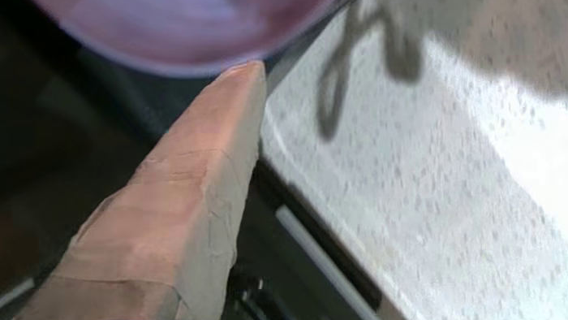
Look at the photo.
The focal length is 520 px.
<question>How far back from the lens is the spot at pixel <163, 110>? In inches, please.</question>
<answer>10.9 in</answer>
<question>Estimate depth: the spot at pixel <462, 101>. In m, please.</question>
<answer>0.241 m</answer>
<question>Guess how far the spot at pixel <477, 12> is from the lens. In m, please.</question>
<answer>0.219 m</answer>
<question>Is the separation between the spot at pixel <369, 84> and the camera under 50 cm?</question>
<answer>yes</answer>
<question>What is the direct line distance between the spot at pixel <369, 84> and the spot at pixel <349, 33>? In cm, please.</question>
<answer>2.8 cm</answer>
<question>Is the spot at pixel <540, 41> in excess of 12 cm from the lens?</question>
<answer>yes</answer>
